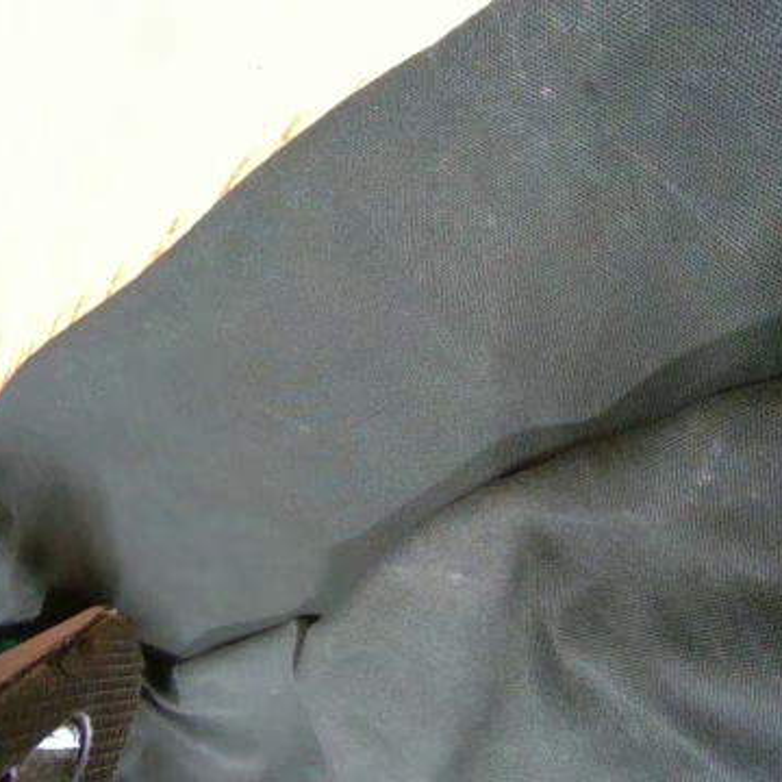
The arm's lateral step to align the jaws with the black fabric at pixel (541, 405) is 19 millimeters to the right.
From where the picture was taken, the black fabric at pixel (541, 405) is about 180 millimeters away.
